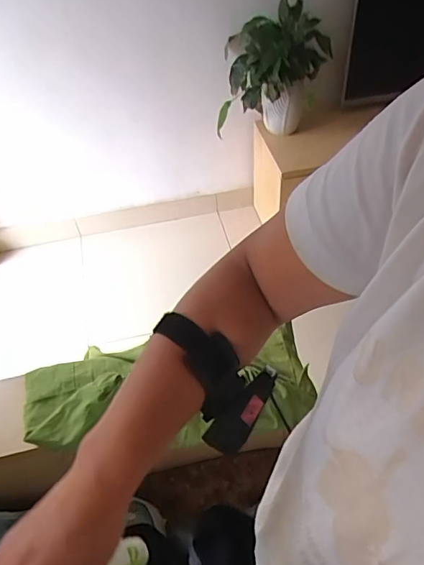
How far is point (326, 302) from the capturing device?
1.188 feet

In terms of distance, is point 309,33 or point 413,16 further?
point 413,16

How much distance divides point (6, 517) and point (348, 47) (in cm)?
148.3

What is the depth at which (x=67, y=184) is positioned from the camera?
1.669 meters

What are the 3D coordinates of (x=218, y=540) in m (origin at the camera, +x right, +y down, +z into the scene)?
(0.011, 0.400, 0.700)

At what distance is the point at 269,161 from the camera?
1.592 meters

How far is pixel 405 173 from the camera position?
239 mm

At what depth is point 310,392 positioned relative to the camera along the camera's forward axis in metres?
0.752

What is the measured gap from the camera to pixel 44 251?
1.748m

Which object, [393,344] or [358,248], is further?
[358,248]

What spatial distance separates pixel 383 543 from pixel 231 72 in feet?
4.445

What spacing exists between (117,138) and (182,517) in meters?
1.156

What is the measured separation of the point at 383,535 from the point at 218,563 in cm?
56.1

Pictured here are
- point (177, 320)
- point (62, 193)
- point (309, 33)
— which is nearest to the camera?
point (177, 320)

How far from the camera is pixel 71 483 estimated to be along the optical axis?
291 mm

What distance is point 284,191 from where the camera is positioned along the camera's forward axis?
5.015 feet

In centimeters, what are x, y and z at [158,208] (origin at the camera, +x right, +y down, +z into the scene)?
(-19.3, -27.0, 178.6)

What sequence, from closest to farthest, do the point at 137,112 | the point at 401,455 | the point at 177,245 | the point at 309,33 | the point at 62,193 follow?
the point at 401,455, the point at 309,33, the point at 137,112, the point at 62,193, the point at 177,245

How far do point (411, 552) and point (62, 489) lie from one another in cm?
20.5

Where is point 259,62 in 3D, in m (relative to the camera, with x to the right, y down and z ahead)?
(0.139, -0.623, 1.389)

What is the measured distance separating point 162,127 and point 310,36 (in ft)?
1.692

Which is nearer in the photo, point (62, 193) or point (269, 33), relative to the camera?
point (269, 33)

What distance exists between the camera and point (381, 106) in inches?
64.47
